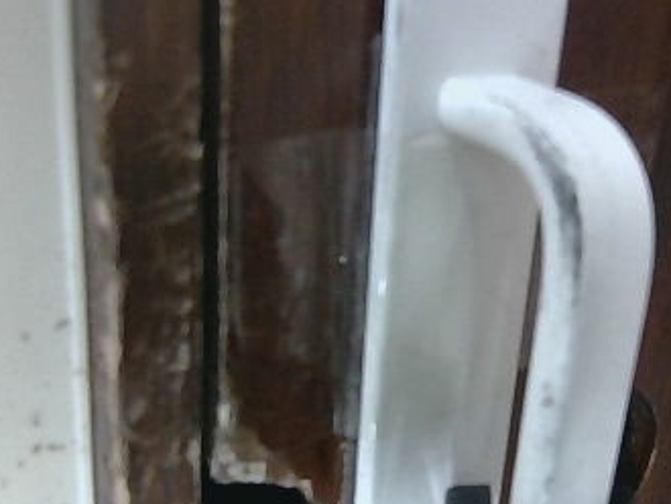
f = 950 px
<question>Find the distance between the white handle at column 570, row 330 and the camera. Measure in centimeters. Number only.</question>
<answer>11.3</answer>
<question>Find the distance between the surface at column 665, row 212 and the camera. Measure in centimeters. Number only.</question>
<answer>16.6</answer>
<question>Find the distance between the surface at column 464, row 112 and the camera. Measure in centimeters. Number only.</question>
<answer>12.4</answer>
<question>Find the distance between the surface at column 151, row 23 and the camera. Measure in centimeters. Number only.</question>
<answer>11.2</answer>
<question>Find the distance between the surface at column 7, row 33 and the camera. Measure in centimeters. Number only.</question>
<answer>11.1</answer>
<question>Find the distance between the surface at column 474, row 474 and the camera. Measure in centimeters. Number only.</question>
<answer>15.4</answer>
